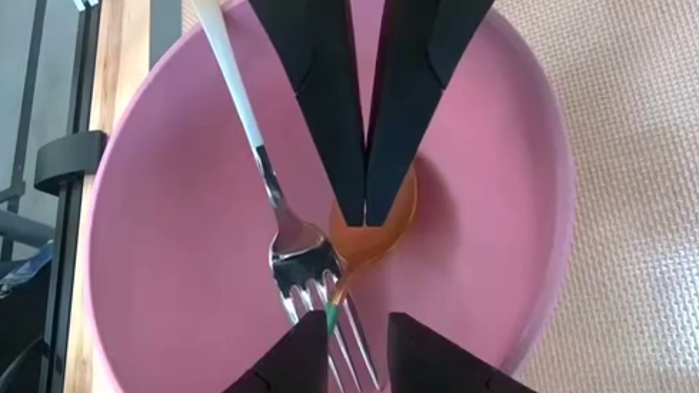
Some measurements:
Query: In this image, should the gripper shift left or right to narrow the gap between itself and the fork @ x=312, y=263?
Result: left
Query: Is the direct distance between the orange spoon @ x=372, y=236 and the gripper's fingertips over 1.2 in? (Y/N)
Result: Y.
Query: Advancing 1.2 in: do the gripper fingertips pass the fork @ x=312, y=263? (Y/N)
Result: N.
